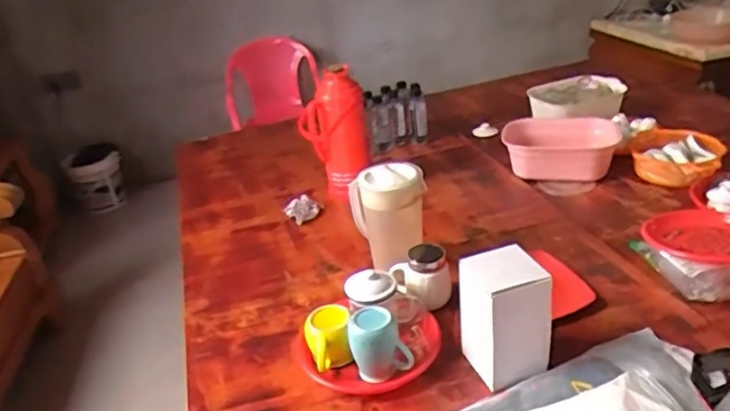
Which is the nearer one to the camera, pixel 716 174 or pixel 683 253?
pixel 683 253

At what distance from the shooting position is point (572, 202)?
1.538 m

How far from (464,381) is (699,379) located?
36.4 centimetres

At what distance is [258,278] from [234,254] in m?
0.155

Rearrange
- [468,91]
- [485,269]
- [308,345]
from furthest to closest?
[468,91], [308,345], [485,269]

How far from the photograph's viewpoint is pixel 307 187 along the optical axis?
1713mm

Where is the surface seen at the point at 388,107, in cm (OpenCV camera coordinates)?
(7.6, -31.2, 188.9)

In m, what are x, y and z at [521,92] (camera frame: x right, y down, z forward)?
(0.595, -0.430, 2.250)

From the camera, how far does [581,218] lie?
1.485m

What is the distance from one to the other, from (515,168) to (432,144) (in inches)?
13.49

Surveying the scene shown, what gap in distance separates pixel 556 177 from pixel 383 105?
0.601 meters

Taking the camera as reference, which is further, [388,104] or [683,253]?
[388,104]

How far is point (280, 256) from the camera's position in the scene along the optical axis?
4.646 feet

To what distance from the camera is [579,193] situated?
157.5 centimetres

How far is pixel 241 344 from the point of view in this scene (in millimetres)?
1132

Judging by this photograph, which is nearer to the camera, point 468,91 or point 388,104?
point 388,104

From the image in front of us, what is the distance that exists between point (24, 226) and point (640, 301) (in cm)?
193.7

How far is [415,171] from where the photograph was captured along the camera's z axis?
3.831 ft

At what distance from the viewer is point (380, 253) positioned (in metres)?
1.278

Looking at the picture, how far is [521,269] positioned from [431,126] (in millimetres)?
1403

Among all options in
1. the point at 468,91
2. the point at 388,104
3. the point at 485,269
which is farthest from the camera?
the point at 468,91

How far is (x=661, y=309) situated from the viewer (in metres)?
1.084

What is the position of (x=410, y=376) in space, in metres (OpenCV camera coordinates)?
(0.077, 0.288, 0.998)
